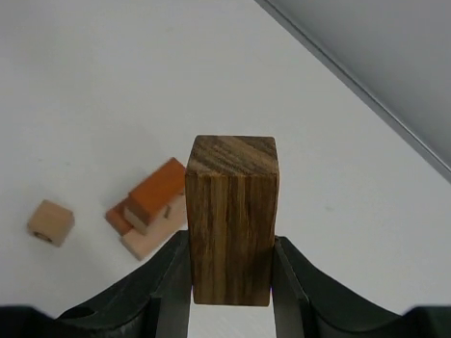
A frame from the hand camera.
(1) In terms of depth, which comes first from the camera: the tan cube at x=50, y=223 or the dark brown wooden block at x=232, y=170? Reply in plain English.
Solution: The dark brown wooden block, it seems.
(2) Verify: width of the dark brown wooden block at x=232, y=170 > 50 millimetres? (yes/no)
Solution: No.
(3) How long does the dark brown wooden block at x=232, y=170 measure from end to end in mm? Reply in plain English.
Solution: Somewhere around 63 millimetres.
(4) How far is the dark brown wooden block at x=232, y=170 from the tan cube at x=50, y=223 in mm? Reply in plain English.
Solution: It's about 287 millimetres.
